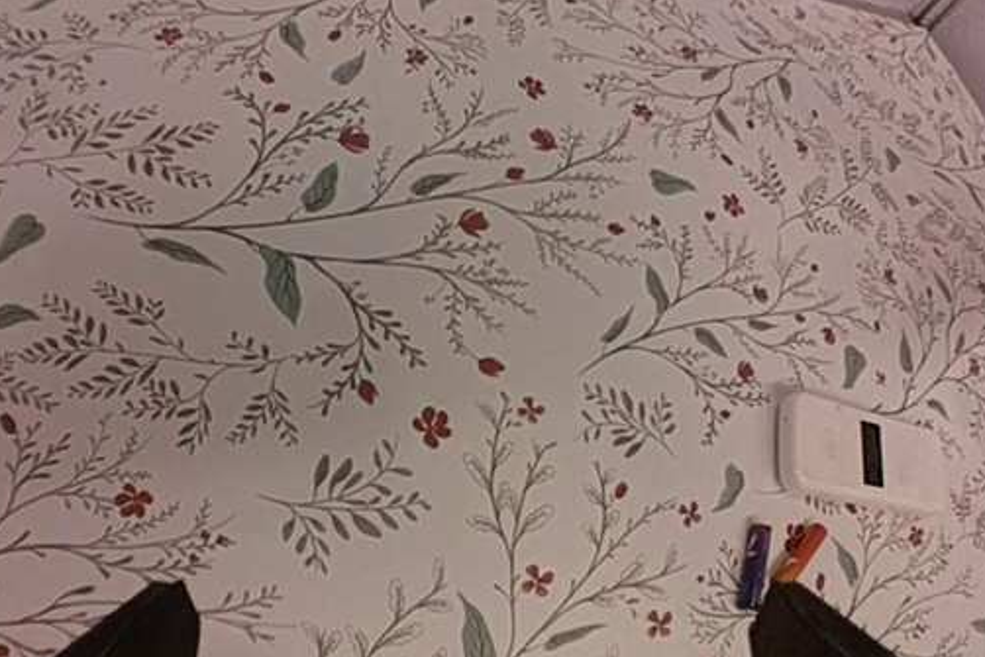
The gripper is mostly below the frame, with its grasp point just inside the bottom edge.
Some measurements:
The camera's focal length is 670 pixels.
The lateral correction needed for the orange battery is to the right.
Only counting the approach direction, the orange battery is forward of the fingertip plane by 0.156 m.
